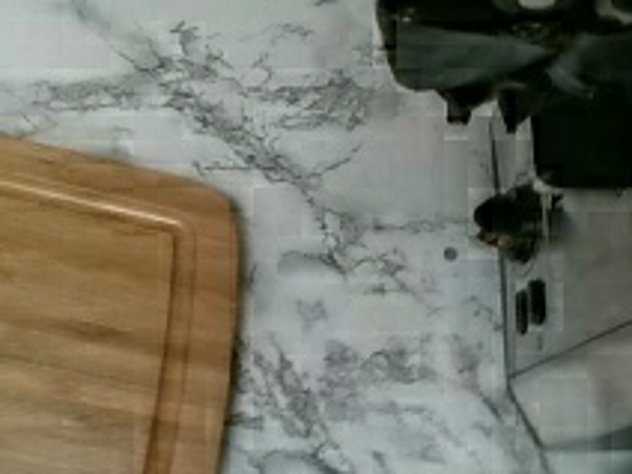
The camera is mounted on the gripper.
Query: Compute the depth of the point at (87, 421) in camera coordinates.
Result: Looks like 34 centimetres.
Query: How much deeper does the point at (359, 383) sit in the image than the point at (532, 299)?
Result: About 5 centimetres further away.
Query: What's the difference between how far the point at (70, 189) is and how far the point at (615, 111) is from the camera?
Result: 11 centimetres more distance.
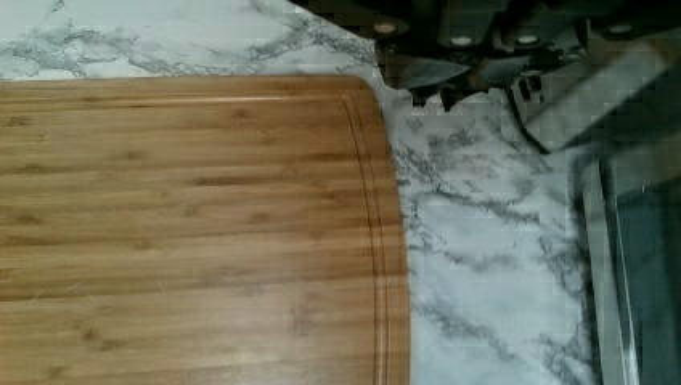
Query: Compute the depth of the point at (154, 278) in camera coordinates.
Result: Looks like 35 centimetres.
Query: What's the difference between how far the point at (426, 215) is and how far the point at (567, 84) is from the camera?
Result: 7 centimetres more distance.
